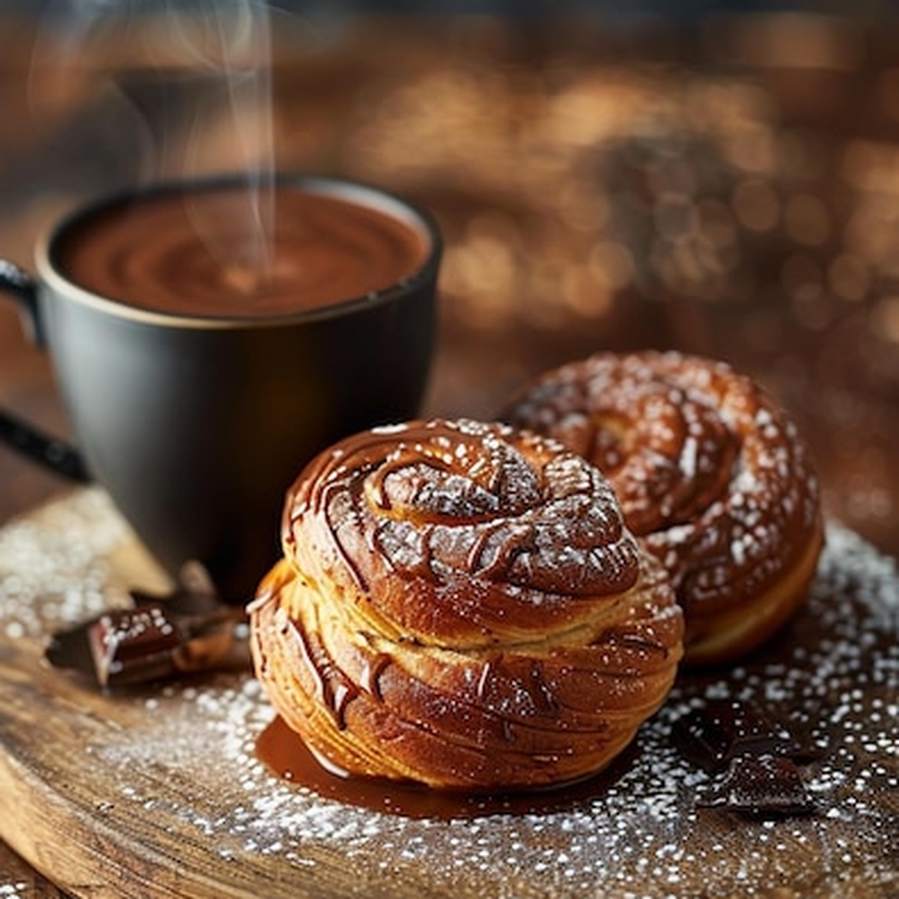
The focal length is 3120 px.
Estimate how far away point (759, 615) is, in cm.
67.2
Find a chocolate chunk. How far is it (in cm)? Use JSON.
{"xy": [155, 636], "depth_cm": 67.0}
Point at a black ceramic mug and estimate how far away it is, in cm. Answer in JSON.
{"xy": [208, 351], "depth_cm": 67.3}
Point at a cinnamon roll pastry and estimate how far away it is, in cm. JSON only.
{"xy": [460, 613], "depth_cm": 61.0}
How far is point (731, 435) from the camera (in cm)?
68.9
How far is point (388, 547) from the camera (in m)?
0.617
